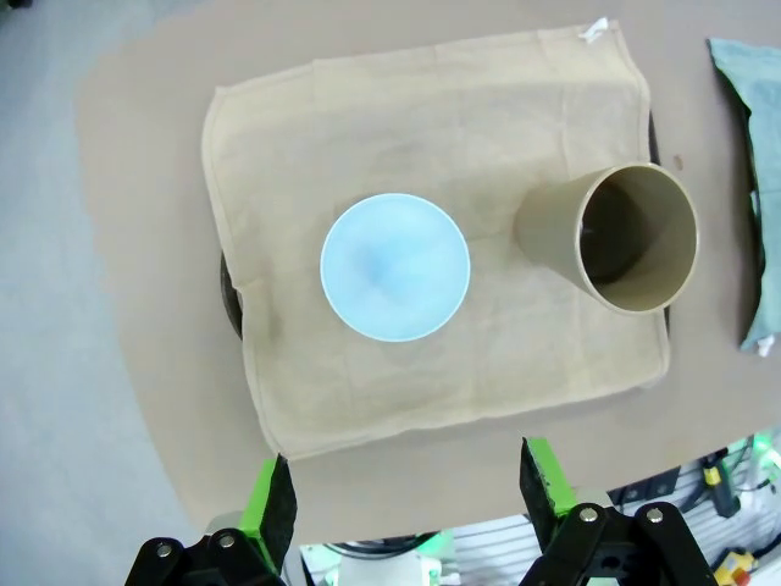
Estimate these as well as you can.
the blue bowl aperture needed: 11.7 centimeters
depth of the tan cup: 32.0 centimeters
